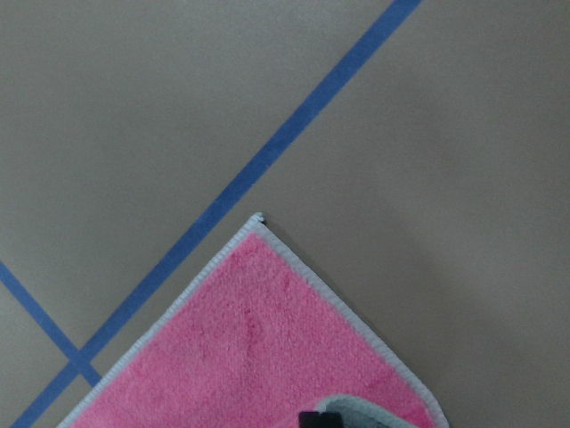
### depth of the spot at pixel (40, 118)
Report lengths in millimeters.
250 mm

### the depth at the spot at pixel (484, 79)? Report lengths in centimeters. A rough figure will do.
19 cm

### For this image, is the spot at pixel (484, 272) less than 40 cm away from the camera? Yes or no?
yes

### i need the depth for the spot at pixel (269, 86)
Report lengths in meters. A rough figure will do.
0.22 m

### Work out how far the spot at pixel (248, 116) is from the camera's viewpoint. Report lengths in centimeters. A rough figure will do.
22 cm

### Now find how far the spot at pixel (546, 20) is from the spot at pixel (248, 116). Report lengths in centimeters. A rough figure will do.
15 cm

